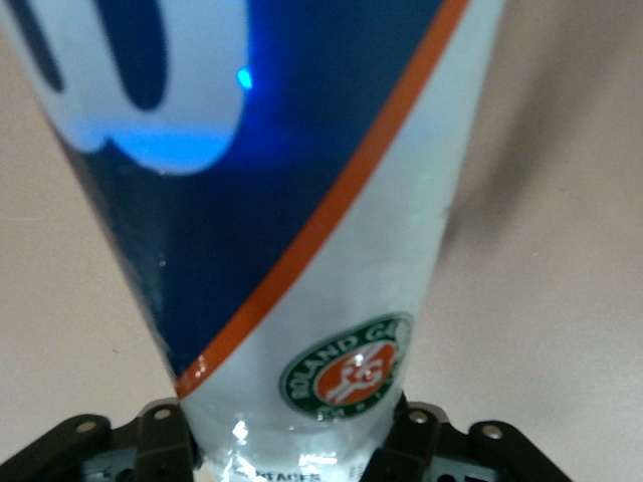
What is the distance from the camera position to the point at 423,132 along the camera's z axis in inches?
2.68

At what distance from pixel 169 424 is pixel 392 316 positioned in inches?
2.77

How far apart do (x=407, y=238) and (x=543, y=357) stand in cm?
14.8

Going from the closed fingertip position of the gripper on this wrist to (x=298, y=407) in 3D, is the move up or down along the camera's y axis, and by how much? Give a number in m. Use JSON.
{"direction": "up", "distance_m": 0.026}

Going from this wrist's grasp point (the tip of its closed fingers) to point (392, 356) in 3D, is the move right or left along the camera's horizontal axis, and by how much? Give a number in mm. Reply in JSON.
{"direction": "right", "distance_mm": 26}

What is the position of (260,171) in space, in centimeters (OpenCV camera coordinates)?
(-0.9, -1.1, 5.8)

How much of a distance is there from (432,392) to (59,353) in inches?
7.77

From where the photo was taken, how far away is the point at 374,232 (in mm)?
69

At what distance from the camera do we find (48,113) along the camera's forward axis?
110 mm

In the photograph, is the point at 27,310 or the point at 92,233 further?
the point at 27,310

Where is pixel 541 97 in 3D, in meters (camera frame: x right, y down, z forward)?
(0.062, -0.042, 0.110)

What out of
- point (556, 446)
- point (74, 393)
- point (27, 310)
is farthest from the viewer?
point (556, 446)

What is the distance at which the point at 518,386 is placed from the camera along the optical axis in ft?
0.696

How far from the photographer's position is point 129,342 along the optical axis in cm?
18.8

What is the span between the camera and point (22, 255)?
15.1cm

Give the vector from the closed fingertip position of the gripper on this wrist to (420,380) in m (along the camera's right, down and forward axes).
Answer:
(0.062, 0.010, 0.044)

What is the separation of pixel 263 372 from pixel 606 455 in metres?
0.312

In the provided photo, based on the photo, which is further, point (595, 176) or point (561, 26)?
point (595, 176)

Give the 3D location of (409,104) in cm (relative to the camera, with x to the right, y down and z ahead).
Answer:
(1.4, -2.3, 6.4)

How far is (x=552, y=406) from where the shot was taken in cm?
22.8

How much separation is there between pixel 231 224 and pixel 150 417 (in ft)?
0.266

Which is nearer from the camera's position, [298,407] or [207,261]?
[207,261]

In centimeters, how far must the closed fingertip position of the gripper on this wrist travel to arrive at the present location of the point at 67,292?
10.8

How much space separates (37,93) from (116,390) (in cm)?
17.1

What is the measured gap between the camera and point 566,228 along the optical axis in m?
0.141

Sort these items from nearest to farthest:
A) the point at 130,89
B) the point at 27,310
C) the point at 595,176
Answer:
the point at 130,89 < the point at 595,176 < the point at 27,310

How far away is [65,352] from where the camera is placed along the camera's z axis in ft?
0.638
